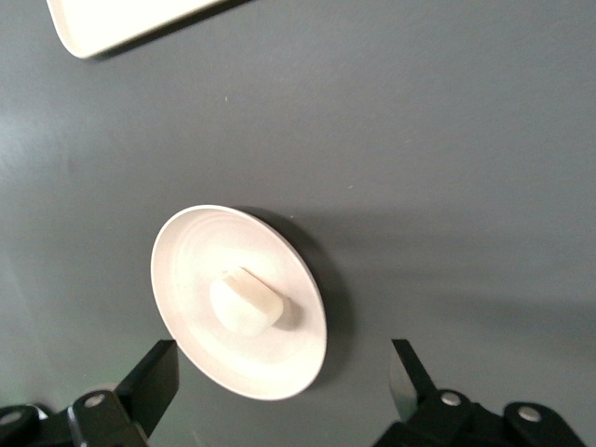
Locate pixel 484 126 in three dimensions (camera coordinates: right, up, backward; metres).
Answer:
(0.115, 0.062, -0.224)

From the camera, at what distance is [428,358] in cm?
28.8

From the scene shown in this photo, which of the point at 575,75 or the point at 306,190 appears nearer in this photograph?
the point at 575,75

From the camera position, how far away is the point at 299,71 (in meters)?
0.266

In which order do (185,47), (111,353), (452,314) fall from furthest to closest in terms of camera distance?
(111,353), (185,47), (452,314)

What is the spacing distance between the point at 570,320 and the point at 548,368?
41 mm

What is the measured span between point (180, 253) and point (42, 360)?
1.517 ft

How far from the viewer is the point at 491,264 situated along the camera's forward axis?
24.6 cm

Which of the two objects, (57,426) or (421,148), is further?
(421,148)

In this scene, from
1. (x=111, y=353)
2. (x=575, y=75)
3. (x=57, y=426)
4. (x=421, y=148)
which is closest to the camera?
(x=57, y=426)

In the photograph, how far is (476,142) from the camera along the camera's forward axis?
22.9 cm

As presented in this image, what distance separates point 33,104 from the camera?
1.369 ft

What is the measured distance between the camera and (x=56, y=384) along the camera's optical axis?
2.034 ft

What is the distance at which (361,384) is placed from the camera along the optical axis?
0.326 meters

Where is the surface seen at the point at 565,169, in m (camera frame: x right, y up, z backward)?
(0.157, 0.033, -0.212)

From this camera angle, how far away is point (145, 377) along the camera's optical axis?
0.398ft

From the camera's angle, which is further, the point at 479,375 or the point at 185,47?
the point at 185,47

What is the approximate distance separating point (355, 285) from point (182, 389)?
29.8 centimetres

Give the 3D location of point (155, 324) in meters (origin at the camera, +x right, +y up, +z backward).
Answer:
(-0.177, -0.122, -0.439)

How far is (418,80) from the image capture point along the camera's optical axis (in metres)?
0.233

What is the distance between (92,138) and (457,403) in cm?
42.1

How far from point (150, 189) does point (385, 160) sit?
0.805 feet

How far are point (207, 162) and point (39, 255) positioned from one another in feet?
1.176
